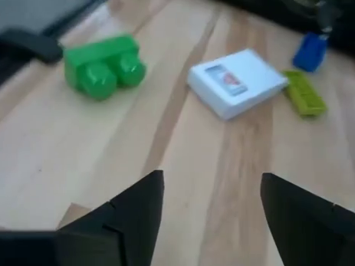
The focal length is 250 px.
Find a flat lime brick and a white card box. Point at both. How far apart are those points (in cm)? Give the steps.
Flat lime brick: pixel (305, 91), depth ≈ 28.3 cm
White card box: pixel (236, 81), depth ≈ 25.0 cm
Gap in the image plane ≈ 8.4 cm
Depth gap = 28.3 - 25.0 = 3.3 cm
Straight-line distance = √(gap in the image plane² + depth gap²) = √(8.4² + 3.3²) = 9.0 cm
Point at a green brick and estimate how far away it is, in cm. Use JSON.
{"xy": [103, 65], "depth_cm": 20.7}
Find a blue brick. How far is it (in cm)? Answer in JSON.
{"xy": [311, 50], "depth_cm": 33.0}
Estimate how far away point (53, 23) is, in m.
0.26
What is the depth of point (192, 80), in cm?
24.5
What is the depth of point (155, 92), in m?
0.24
